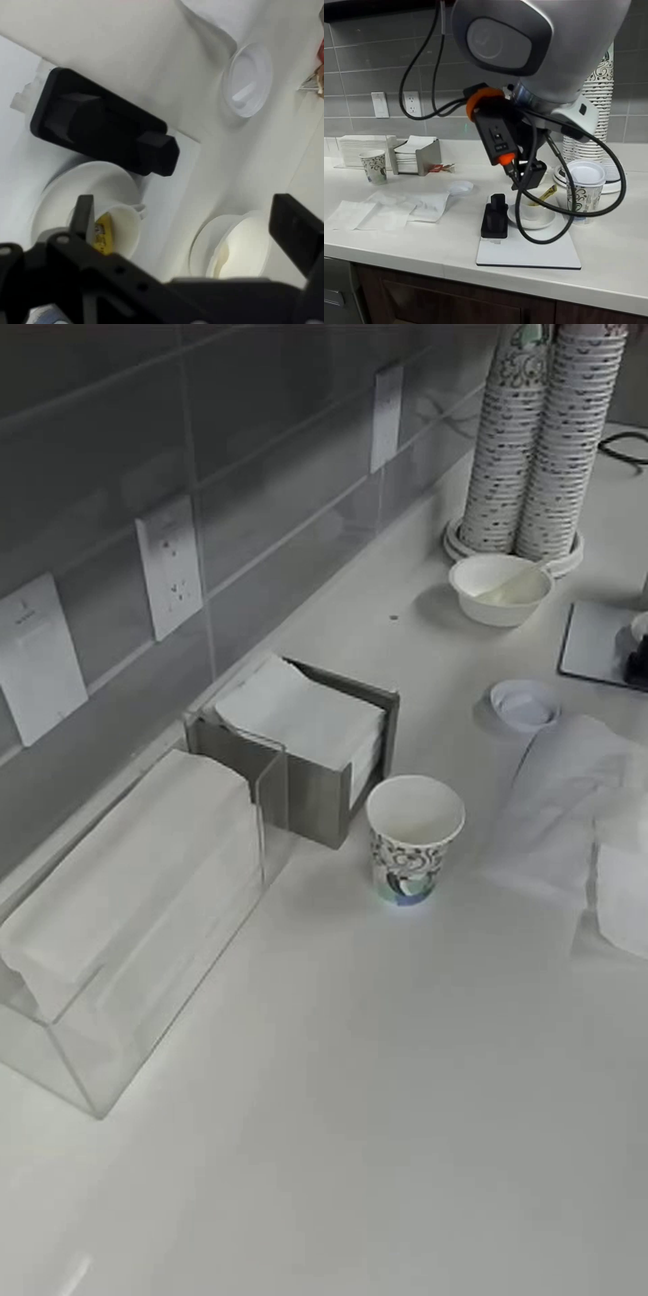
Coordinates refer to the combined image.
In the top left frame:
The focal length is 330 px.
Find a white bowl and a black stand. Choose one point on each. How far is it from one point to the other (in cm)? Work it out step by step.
White bowl: pixel (245, 252), depth ≈ 50.3 cm
Black stand: pixel (111, 126), depth ≈ 30.2 cm
Gap in the image plane ≈ 26.2 cm
Depth gap = 50.3 − 30.2 = 20.1 cm
Straight-line distance = √(gap in the image plane² + depth gap²) = √(26.2² + 20.1²) = 33.0 cm
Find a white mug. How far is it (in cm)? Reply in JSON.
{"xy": [128, 225], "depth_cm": 29.4}
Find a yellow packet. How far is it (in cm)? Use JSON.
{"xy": [103, 234], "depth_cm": 29.4}
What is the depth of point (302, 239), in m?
0.13
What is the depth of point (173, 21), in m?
0.34
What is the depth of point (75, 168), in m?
0.29
